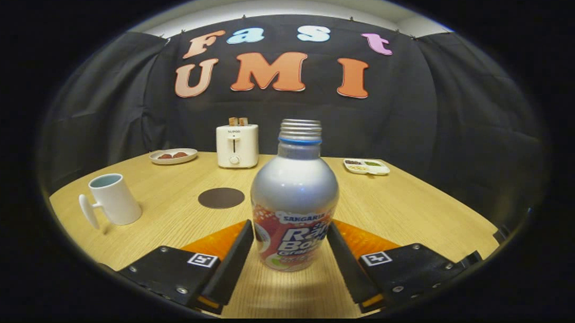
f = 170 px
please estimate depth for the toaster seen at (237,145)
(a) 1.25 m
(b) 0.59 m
b
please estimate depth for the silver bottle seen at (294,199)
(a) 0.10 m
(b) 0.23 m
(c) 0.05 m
a
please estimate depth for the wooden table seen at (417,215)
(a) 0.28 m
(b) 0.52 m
a
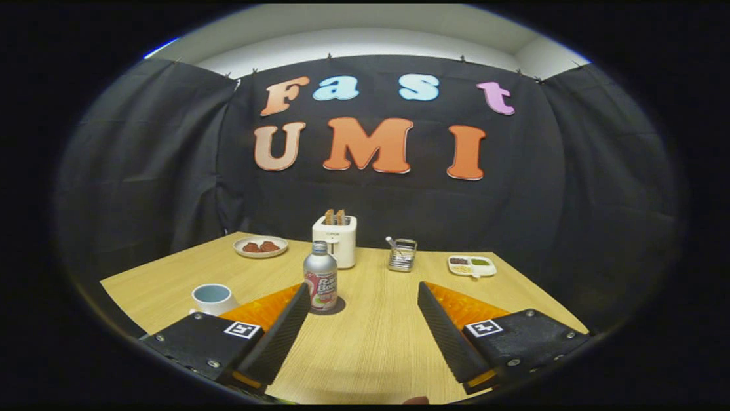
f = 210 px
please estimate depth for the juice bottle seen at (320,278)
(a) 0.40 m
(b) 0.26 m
a
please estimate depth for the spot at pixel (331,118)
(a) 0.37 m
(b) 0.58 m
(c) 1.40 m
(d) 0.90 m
d
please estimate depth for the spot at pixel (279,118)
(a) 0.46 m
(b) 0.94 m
b
